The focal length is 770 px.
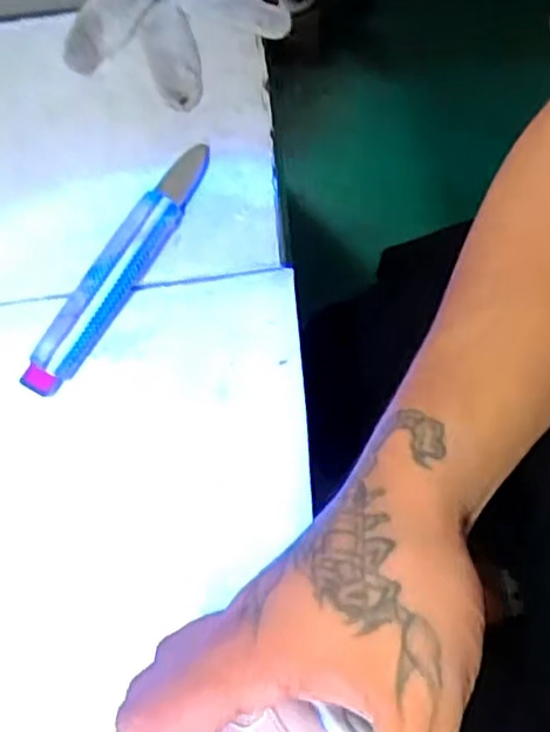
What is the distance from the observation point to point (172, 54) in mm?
455

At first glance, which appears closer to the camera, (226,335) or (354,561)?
(354,561)

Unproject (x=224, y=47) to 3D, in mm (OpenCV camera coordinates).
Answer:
(-30, -191, 457)

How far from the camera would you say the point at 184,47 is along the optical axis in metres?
0.452

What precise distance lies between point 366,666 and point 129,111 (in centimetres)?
34.5

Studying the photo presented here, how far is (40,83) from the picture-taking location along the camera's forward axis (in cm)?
46.9

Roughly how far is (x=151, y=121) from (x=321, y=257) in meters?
0.720

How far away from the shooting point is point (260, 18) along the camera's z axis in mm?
462

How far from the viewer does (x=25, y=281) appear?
1.440 feet

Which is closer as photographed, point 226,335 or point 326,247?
point 226,335

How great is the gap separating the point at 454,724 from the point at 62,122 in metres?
0.386

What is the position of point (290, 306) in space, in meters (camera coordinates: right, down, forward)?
(0.008, -0.032, 0.412)

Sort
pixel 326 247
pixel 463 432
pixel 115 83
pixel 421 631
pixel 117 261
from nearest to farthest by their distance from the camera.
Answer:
pixel 421 631
pixel 463 432
pixel 117 261
pixel 115 83
pixel 326 247

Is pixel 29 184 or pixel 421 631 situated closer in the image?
pixel 421 631

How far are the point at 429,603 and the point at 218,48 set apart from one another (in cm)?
34.6

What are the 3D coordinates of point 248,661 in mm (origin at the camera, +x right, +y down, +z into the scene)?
(-9, 98, 256)

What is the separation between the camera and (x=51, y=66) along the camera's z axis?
1.544ft

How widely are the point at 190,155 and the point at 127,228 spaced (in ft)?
0.197

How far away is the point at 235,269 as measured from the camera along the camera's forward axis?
16.79 inches

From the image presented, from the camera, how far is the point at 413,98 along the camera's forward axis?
1.195 meters

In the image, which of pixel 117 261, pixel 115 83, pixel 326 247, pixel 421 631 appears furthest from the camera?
pixel 326 247

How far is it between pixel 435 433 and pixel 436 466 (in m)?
0.012

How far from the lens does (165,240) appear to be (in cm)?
42.8
